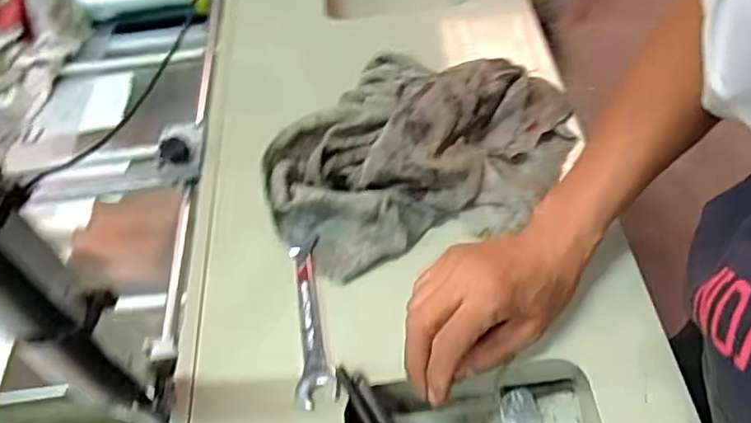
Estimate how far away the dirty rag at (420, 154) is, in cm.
51.0
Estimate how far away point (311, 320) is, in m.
0.429
